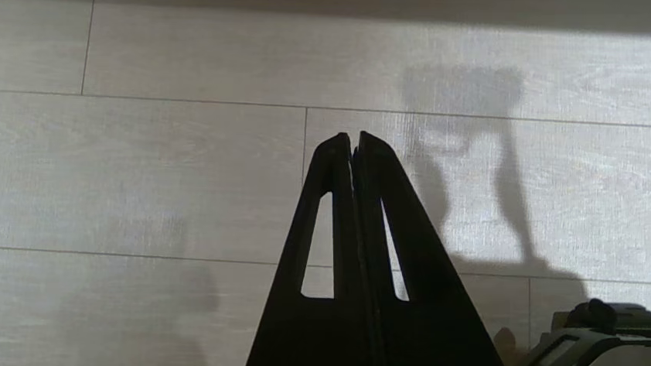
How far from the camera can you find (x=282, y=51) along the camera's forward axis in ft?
2.092

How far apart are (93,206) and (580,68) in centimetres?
63.5

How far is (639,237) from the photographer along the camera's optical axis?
2.060 feet

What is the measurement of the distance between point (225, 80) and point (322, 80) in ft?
0.404

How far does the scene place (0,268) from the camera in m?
0.600

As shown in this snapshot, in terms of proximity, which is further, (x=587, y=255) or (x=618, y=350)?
(x=587, y=255)

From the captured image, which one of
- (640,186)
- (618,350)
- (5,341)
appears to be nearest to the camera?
(618,350)

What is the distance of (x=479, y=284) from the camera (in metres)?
0.615

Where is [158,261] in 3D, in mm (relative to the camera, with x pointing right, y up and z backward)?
(-202, -94, -605)

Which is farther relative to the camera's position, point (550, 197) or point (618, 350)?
point (550, 197)

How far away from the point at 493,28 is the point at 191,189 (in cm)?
43.4

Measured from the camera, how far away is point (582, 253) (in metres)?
0.624

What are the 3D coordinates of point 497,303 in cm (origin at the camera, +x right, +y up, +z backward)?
(20.6, -14.4, -61.4)

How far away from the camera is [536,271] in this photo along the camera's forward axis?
0.620 metres

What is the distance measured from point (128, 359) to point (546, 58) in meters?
0.634

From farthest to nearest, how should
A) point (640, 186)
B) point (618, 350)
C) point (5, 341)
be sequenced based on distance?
point (640, 186) > point (5, 341) > point (618, 350)

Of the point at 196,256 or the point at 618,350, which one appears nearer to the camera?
the point at 618,350

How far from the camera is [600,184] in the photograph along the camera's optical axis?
24.92 inches

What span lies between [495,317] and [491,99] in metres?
0.267

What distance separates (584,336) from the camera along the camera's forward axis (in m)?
0.403

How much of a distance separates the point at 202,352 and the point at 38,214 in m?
0.263

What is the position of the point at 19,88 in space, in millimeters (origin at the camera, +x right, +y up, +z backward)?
(-388, 120, -622)

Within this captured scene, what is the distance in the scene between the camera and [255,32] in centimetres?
63.9
